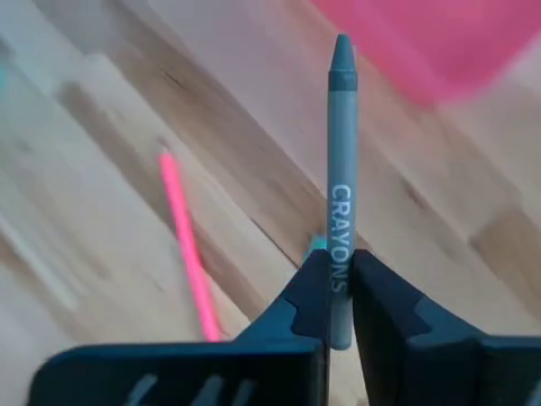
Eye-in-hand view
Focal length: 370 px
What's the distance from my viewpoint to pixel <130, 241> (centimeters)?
About 24.8 cm.
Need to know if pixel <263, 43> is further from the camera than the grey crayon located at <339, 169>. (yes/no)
yes
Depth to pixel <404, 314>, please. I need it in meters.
Estimated at 0.065 m.
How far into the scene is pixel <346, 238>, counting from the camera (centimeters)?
9.7 cm.
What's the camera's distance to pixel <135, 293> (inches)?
9.7 in, roughly.
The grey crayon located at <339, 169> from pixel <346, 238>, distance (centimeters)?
Just about 1.9 cm.
